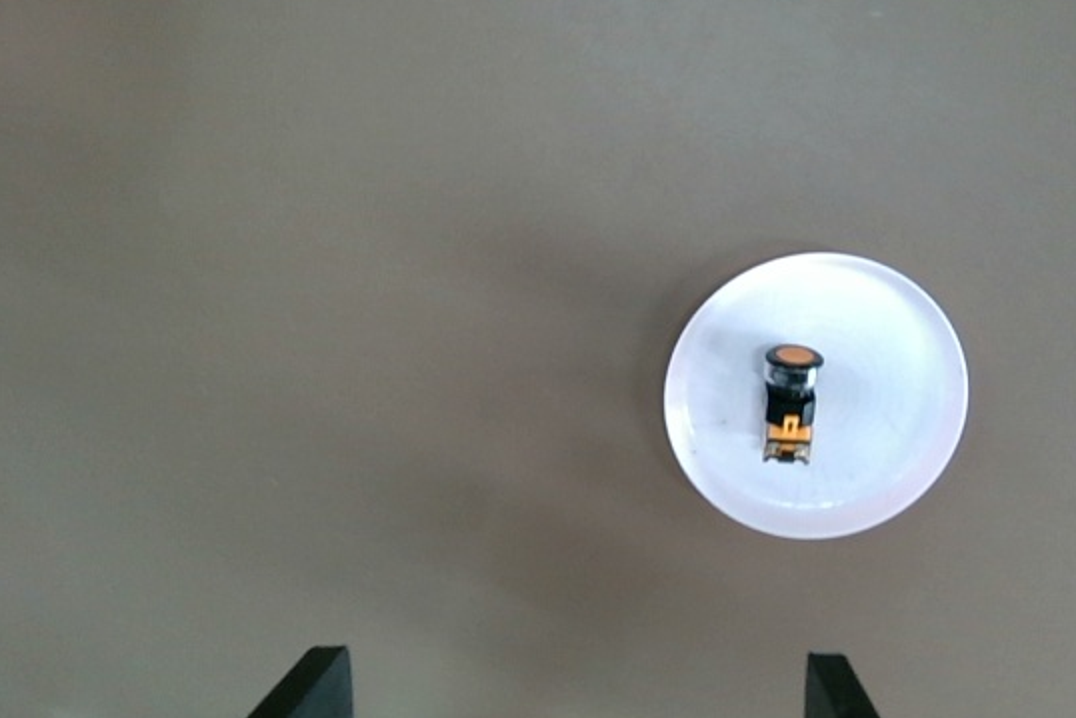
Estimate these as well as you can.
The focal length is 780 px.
**Question:** the plate located at column 893, row 395 how wide
**Answer:** 18.6 cm.

**Question:** What's the z-distance of the plate located at column 893, row 395 from the camera?
**Answer:** 48.7 cm.

